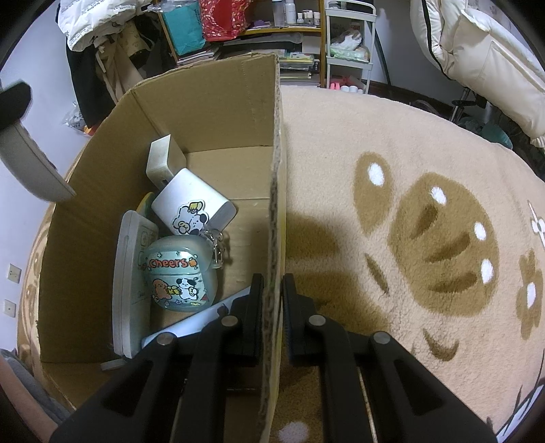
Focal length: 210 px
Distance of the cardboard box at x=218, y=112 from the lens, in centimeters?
17.6 centimeters
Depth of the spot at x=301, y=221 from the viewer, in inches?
7.1 inches
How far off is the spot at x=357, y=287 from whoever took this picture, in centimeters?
15.1 centimeters
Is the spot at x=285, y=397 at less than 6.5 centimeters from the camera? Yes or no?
No
